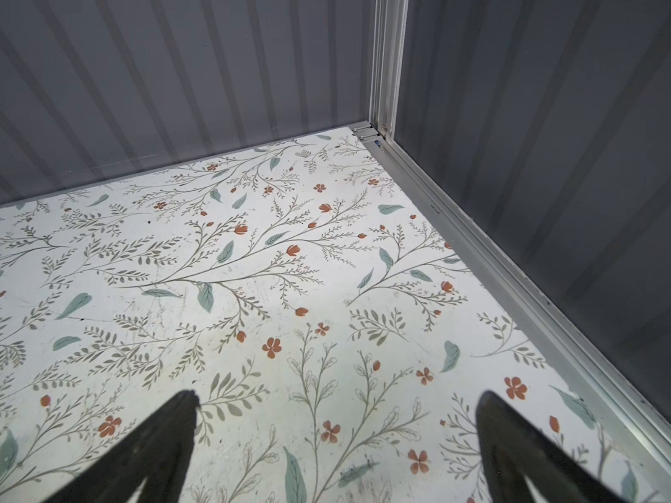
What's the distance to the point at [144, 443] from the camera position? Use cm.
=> It's about 6.9cm away.
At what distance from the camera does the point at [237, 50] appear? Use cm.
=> It's about 39.7cm away.
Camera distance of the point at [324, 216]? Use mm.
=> Approximately 351mm.
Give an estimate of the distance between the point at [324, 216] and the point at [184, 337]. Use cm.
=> Roughly 19.1cm in a straight line.
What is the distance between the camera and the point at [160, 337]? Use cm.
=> I'd say 25.9cm.
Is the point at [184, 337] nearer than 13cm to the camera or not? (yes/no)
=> no
